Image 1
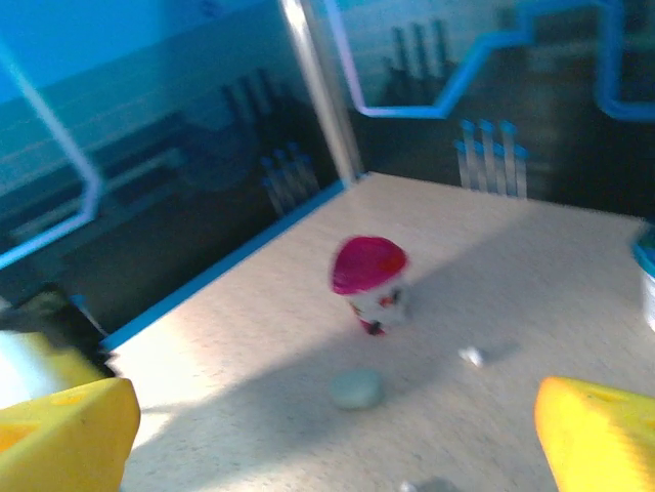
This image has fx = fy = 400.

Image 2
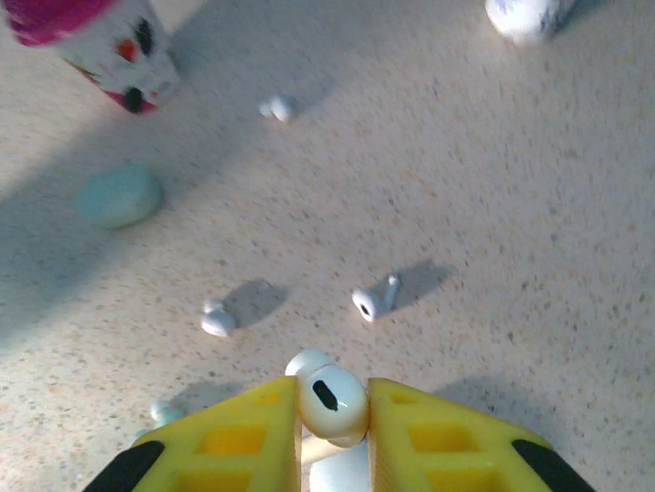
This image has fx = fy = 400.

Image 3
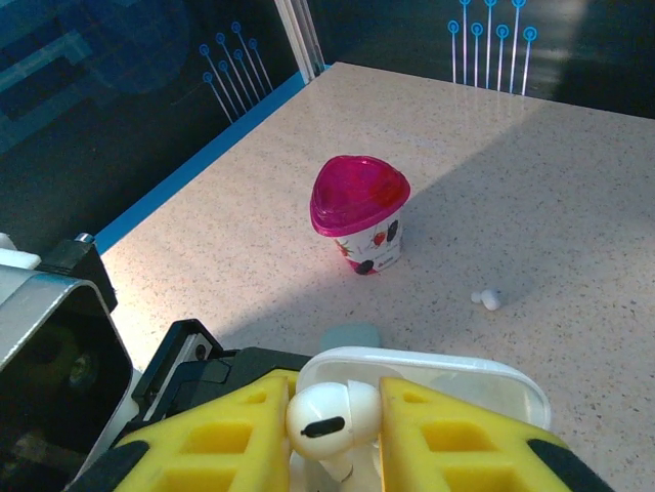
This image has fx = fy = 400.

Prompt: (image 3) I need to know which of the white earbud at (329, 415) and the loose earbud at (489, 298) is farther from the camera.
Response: loose earbud

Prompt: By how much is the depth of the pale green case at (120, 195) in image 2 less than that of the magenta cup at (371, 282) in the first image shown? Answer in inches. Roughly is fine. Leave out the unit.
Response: 7

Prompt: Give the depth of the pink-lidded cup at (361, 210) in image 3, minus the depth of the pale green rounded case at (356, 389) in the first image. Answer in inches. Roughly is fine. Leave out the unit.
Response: -3

